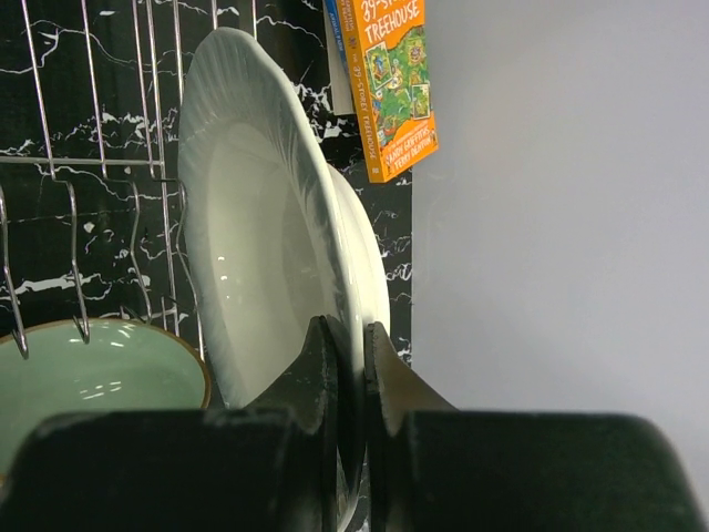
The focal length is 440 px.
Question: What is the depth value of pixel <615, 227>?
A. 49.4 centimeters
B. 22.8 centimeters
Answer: A

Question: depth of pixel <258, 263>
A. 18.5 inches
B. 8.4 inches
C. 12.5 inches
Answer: B

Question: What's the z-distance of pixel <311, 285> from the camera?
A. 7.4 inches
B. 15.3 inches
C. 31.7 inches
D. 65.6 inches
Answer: A

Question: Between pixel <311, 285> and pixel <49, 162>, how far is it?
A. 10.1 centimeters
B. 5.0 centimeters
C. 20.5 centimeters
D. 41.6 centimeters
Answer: C

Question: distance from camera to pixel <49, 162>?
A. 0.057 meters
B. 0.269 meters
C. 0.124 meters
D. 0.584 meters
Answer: B

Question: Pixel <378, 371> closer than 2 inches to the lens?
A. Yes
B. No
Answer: B

